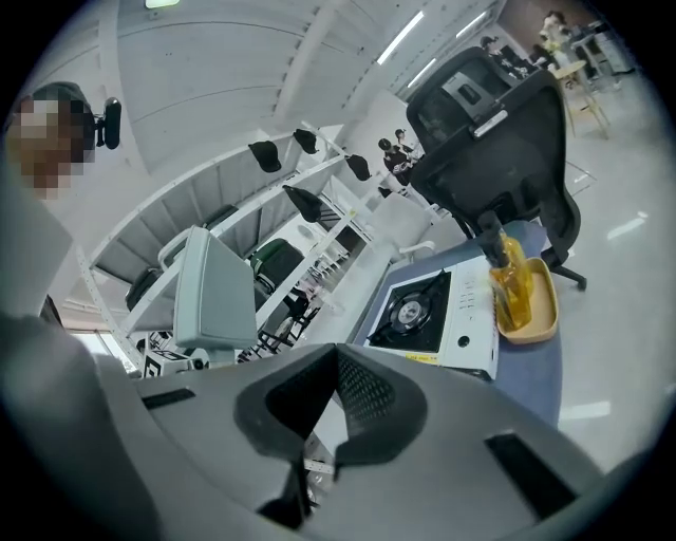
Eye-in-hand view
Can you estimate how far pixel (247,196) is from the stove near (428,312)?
1.63 m or so.
